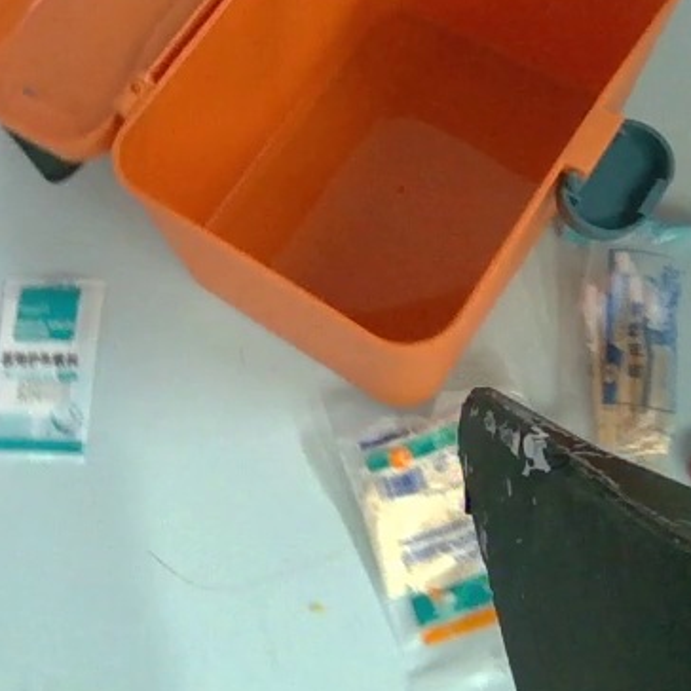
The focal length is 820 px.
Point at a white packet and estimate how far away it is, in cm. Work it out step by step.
Pixel: (38, 403)
Edge pixels: (31, 457), (51, 280)
Size in the image = sqrt((51 - 31)**2 + (457 - 280)**2) = 178 px
Real size ~ 9.8 cm
Depth = focal length * real size / size in the image = 820 * 9.8 / 178 = 45.1 cm
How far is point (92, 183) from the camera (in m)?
0.475
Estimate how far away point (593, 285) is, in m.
0.385
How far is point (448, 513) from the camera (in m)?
0.379
